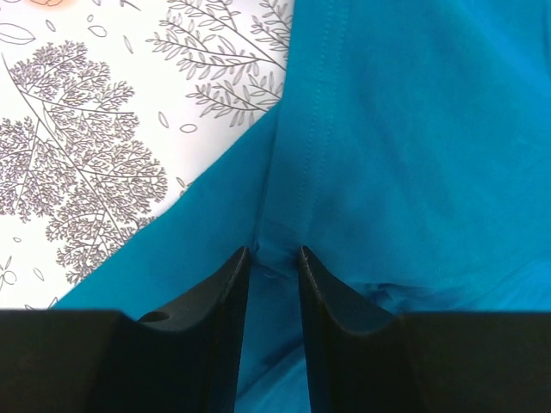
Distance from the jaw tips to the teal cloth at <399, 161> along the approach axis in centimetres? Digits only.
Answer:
2.6
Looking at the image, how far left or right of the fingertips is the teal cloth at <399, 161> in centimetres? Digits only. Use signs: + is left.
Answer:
-5.3
